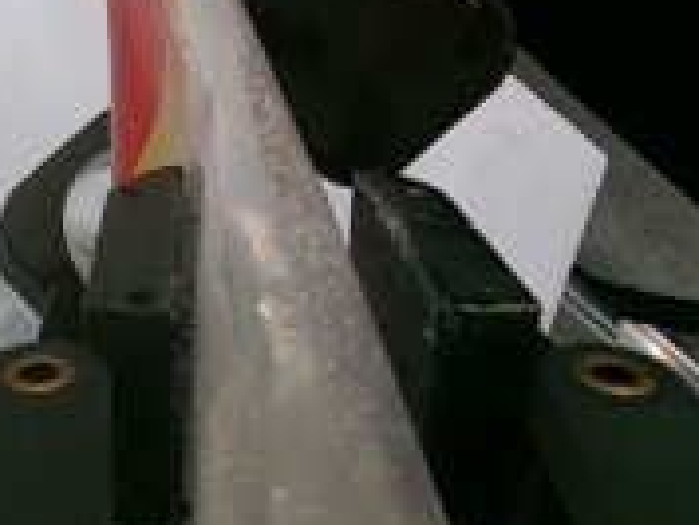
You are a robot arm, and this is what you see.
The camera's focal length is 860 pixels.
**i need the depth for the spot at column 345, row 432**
3.2 in

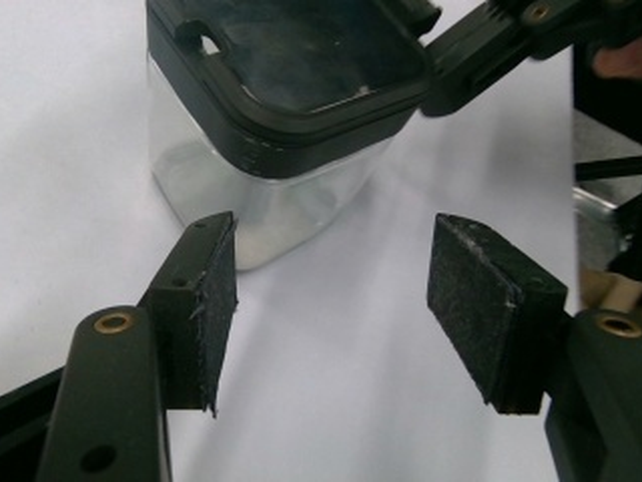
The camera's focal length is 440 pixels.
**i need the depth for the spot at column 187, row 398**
3.0 in

